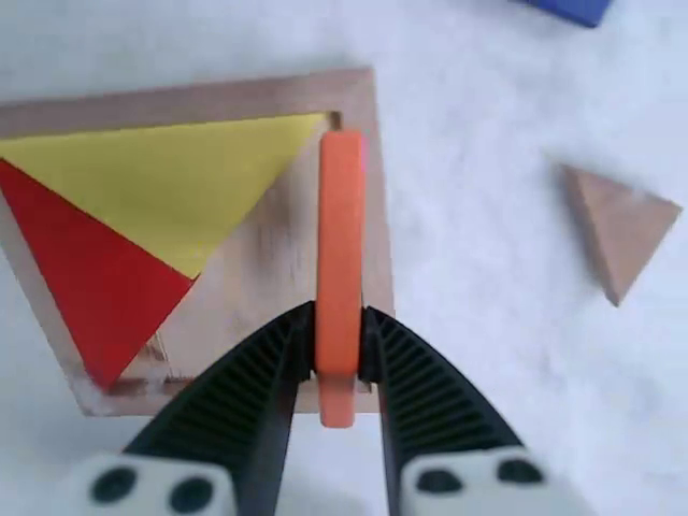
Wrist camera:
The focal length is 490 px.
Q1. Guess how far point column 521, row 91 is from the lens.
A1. 139 mm

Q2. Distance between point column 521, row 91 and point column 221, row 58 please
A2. 87 mm

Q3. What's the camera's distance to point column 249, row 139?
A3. 138 mm

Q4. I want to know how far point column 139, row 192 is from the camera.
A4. 149 mm

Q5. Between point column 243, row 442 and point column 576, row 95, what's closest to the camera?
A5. point column 243, row 442

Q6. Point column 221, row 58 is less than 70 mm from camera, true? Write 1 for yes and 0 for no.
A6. 0

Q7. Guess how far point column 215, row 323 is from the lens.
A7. 179 mm

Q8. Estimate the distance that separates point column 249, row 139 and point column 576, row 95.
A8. 93 mm

